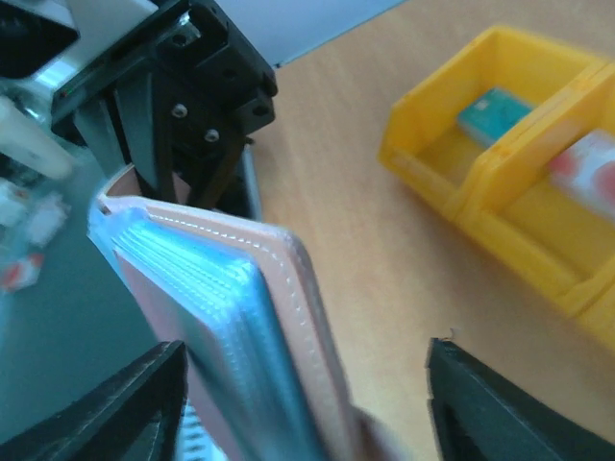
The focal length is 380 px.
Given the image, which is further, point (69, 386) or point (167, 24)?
point (69, 386)

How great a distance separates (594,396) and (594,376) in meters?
0.01

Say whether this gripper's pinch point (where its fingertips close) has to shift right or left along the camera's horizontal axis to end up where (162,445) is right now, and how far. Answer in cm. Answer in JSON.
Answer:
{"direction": "left", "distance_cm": 3.1}

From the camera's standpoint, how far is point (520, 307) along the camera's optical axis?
322 millimetres

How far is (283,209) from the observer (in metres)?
0.48

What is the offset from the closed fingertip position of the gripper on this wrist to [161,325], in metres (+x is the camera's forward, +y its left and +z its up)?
(0.007, 0.040, 0.007)

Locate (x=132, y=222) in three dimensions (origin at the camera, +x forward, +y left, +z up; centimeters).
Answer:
(9.9, 4.5, 0.1)

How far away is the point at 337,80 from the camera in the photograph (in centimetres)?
56.5

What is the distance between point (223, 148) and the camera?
0.19m

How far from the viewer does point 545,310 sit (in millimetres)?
313

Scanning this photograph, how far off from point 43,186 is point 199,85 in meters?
0.75

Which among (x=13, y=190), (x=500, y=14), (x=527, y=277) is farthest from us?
(x=13, y=190)

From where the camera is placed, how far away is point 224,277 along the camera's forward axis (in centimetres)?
7.9

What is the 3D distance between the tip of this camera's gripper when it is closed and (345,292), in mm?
304

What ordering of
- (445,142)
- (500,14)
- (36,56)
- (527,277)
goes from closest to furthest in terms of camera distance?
(36,56), (527,277), (445,142), (500,14)

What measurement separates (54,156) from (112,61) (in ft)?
2.16

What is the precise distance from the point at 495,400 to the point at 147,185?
0.14m

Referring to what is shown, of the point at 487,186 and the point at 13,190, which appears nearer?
the point at 487,186

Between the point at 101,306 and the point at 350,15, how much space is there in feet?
2.05

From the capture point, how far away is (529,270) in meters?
0.30

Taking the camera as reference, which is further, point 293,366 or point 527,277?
point 527,277

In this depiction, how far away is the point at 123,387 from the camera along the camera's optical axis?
2.66 inches

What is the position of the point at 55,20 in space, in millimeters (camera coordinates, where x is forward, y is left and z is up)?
(137, 92, 76)

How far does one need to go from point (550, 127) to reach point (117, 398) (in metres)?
0.36

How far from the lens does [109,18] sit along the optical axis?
0.16 meters

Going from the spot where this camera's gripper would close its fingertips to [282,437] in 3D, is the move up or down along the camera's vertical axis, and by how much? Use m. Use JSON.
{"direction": "down", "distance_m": 0.017}

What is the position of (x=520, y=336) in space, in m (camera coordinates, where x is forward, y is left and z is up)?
(0.311, -0.179, -0.091)
